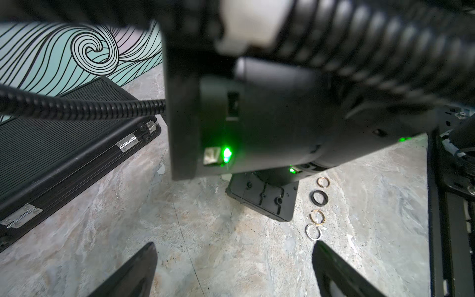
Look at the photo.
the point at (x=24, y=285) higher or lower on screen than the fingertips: lower
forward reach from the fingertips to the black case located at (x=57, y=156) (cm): 16.5
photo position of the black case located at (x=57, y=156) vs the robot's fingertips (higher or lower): higher
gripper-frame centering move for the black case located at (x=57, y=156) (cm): left 27.5 and down 3.4
